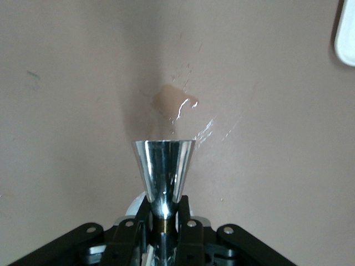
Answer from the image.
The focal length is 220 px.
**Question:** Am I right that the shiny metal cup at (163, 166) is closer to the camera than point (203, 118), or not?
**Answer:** Yes.

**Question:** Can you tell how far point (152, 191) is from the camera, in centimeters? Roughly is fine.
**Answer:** 13 centimeters.

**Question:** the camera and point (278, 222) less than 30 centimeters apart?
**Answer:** No.

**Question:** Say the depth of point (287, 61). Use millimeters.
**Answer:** 294 millimeters.

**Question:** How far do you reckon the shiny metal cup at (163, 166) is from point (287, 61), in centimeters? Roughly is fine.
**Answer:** 26 centimeters.

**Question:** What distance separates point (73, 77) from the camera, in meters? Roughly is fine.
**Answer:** 0.31 meters.

